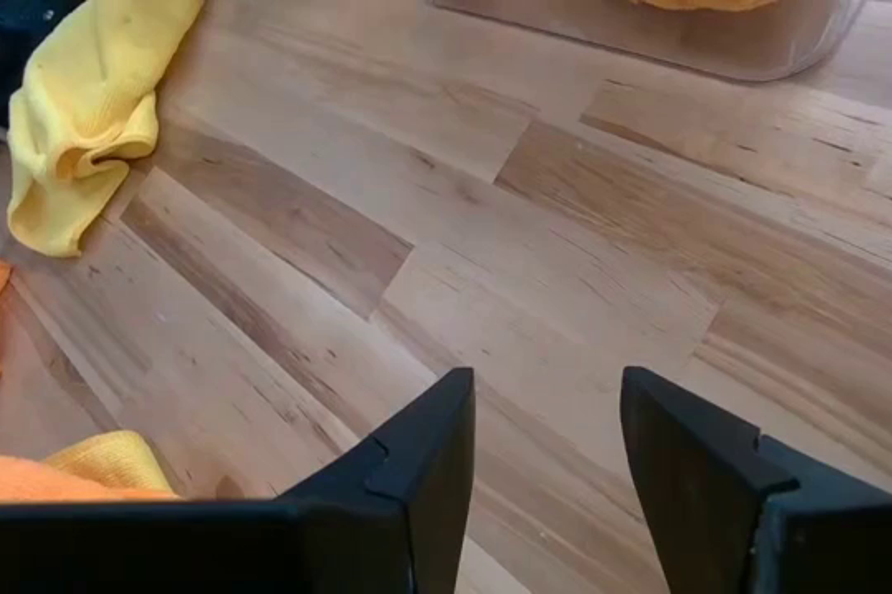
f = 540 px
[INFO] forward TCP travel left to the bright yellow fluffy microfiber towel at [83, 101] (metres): 0.30
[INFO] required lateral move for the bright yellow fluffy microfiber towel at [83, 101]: left
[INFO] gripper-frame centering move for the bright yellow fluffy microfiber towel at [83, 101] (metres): 0.31 to the left, 0.05 up
